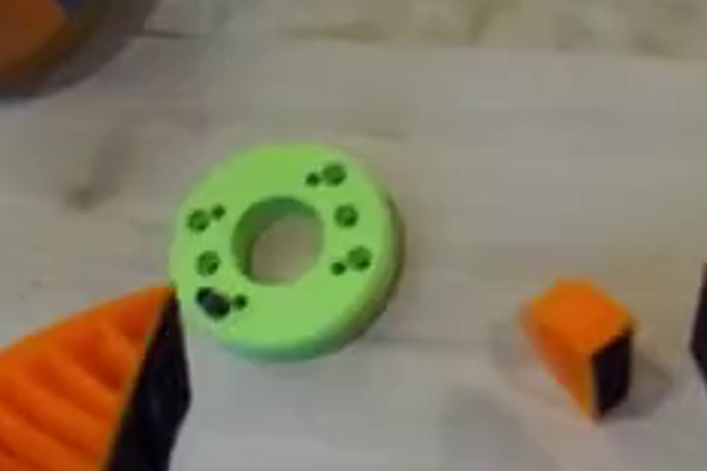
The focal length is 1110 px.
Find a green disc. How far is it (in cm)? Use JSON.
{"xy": [294, 318], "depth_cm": 41.4}
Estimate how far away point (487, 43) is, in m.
0.469
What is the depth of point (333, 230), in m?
0.425
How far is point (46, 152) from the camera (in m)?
0.484
